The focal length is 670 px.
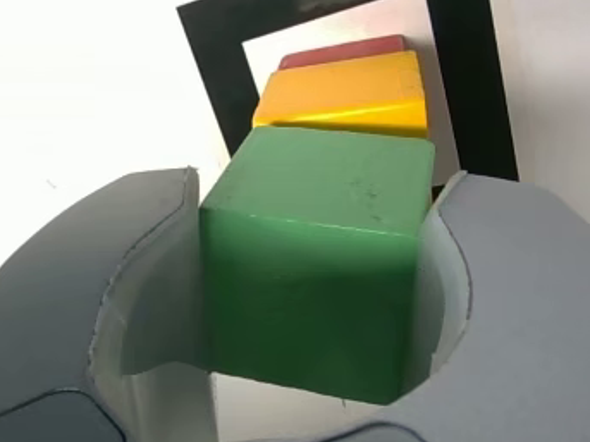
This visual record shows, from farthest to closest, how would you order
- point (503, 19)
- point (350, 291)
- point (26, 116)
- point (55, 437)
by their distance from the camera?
point (26, 116)
point (503, 19)
point (350, 291)
point (55, 437)

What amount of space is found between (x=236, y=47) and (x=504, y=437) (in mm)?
194

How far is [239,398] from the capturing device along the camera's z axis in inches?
12.37

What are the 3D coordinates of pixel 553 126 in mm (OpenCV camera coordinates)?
(85, -32, 239)

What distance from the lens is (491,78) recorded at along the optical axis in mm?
233

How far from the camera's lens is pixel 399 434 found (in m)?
0.063

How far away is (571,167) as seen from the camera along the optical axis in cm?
24.6

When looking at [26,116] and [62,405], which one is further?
[26,116]

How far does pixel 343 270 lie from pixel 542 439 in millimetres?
53

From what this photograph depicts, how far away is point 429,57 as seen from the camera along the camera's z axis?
0.760ft

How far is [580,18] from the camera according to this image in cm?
22.2

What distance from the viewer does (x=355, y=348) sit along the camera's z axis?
11.8 centimetres

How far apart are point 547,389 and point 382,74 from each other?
0.400ft

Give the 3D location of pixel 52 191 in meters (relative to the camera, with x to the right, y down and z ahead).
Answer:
(-0.101, -0.012, 0.270)

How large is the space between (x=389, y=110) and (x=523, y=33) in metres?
0.090

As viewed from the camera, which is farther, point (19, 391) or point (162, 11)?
point (162, 11)

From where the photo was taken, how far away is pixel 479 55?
23.0 cm

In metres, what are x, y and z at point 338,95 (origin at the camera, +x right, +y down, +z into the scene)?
(0.010, -0.031, 0.170)

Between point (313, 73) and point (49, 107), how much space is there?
119mm

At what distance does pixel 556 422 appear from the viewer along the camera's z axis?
0.212ft

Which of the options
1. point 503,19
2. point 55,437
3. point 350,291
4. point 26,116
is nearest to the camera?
point 55,437
